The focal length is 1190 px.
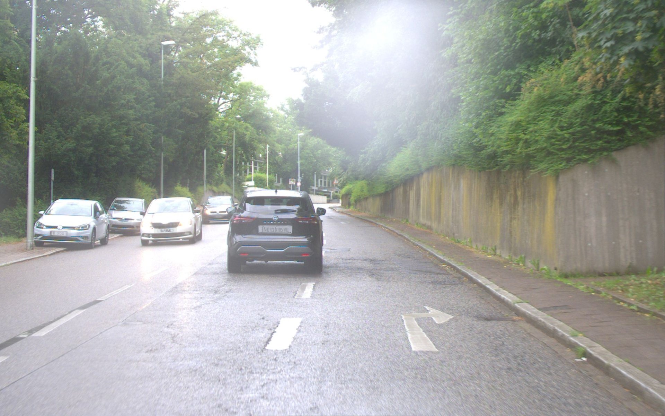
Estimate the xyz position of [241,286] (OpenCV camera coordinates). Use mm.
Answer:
(-1444, 1336, 19230)

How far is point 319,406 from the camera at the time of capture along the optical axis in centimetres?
846

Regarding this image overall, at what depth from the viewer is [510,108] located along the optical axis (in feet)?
81.3

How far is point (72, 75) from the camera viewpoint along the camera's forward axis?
158 feet

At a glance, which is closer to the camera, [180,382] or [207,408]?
[207,408]

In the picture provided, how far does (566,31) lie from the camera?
22.2m

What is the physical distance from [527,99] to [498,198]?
586cm

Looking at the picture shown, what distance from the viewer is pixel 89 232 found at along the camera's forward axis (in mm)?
35520

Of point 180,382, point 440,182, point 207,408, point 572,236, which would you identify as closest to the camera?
point 207,408

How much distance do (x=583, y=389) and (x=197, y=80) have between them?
2774 inches

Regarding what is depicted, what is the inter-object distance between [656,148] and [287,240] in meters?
6.71

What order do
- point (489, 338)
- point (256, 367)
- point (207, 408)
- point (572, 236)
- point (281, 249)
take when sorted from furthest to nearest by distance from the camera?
1. point (281, 249)
2. point (572, 236)
3. point (489, 338)
4. point (256, 367)
5. point (207, 408)

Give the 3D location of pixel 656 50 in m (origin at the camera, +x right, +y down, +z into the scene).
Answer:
(4.52, -2.10, 16.45)

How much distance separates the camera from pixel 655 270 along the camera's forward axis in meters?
19.3

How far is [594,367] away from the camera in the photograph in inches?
418

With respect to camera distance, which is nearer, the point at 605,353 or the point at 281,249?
the point at 605,353

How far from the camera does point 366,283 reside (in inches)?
803

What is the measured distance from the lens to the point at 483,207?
105 ft

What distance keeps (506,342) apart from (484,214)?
63.2 ft

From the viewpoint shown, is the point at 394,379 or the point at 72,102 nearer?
the point at 394,379

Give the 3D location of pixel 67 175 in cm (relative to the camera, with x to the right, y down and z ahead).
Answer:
(-1027, -109, 4630)

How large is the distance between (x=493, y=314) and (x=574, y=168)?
497 centimetres

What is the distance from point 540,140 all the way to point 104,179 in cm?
3400
